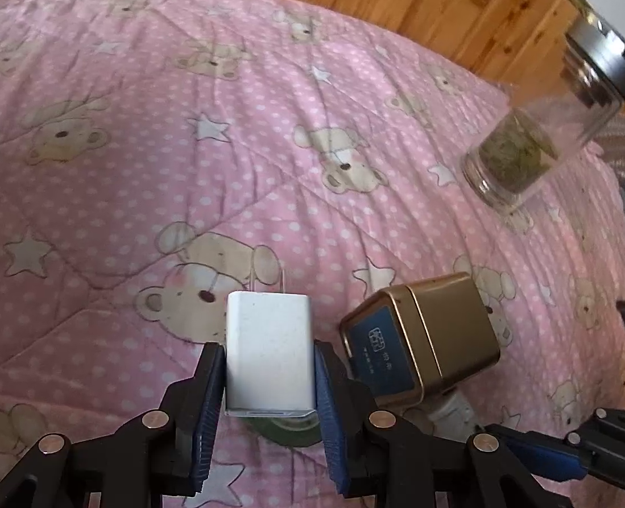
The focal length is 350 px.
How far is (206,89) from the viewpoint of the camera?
0.211 metres

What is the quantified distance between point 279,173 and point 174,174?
0.058 metres

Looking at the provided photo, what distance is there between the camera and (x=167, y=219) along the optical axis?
6.18 inches

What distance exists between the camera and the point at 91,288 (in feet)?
0.421

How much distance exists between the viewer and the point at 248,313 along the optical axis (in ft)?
0.384

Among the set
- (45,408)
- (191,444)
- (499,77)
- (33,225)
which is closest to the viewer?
(191,444)

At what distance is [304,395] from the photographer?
10.8 centimetres

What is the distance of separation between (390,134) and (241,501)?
0.255 meters

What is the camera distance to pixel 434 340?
0.125 meters

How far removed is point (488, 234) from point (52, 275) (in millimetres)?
280

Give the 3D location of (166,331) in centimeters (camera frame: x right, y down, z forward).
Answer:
(-5.9, 3.2, 13.3)

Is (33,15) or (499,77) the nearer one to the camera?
(33,15)

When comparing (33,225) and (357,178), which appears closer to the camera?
(33,225)

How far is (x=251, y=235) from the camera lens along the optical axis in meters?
0.170

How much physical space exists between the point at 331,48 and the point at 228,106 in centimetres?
15.9

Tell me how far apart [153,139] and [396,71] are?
10.28 inches

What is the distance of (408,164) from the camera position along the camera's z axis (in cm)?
24.6

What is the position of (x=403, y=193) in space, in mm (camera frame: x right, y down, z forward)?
(61, -40, 228)

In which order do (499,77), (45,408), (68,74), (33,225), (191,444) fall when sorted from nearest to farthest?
1. (191,444)
2. (45,408)
3. (33,225)
4. (68,74)
5. (499,77)

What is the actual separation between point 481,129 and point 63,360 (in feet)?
1.333

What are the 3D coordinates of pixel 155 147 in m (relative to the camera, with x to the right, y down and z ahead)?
(-0.085, -0.060, 0.174)

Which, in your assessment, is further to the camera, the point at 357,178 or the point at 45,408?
the point at 357,178

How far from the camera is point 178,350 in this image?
0.432ft
